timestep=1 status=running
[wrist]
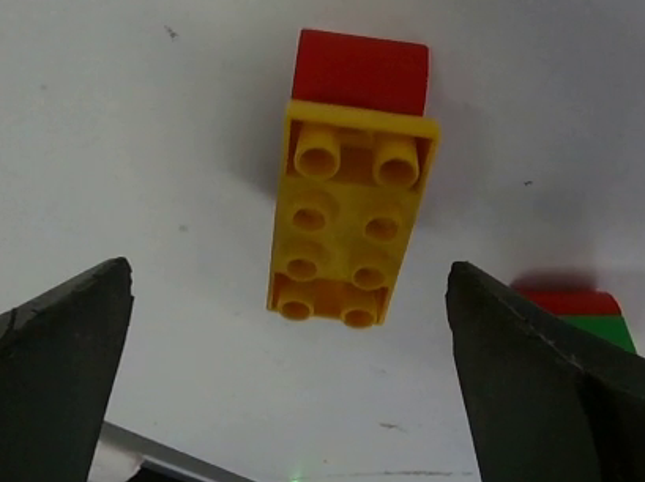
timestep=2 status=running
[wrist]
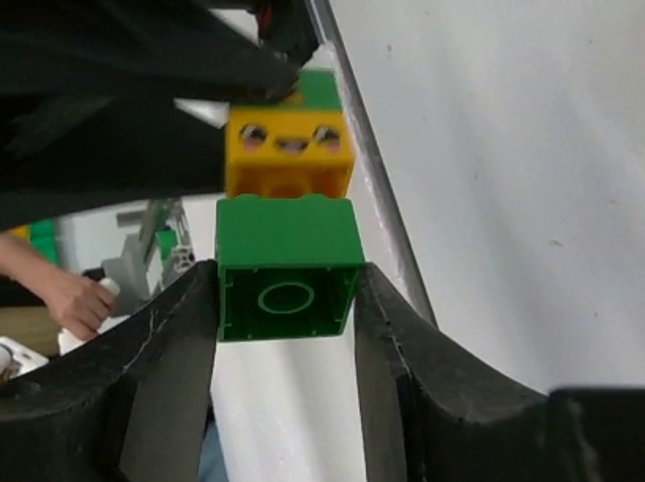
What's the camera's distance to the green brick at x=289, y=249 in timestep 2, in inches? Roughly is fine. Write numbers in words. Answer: five inches
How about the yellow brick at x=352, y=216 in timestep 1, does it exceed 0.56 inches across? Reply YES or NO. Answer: YES
